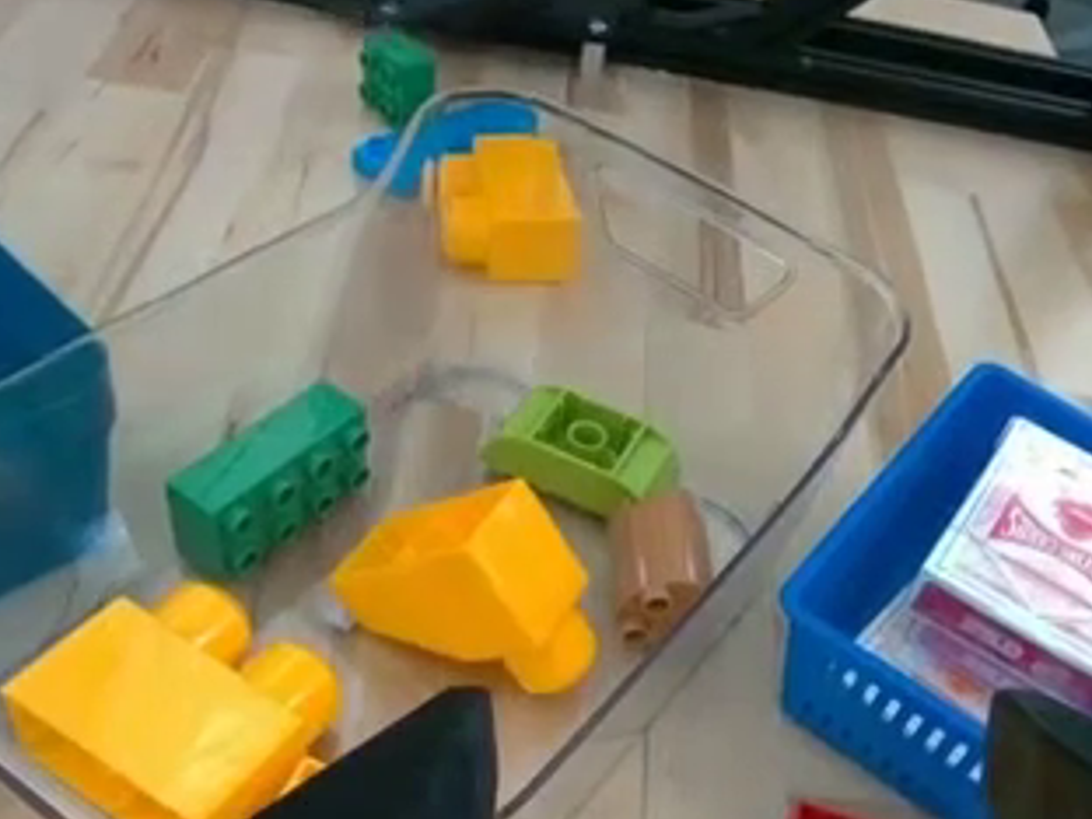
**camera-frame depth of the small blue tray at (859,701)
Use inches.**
12.8 in

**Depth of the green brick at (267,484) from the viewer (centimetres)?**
33.6 cm

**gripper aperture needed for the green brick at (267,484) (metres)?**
0.036 m

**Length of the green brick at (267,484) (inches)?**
2.7 in

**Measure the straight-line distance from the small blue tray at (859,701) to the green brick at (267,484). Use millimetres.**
185 mm

